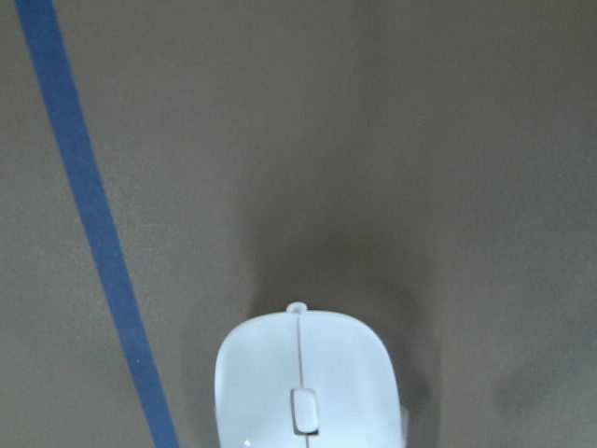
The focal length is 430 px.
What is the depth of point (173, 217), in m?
0.134
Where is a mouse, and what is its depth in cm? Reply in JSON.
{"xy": [305, 378], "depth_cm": 12.8}
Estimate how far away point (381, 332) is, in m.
0.147
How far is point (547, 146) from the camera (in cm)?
11.7
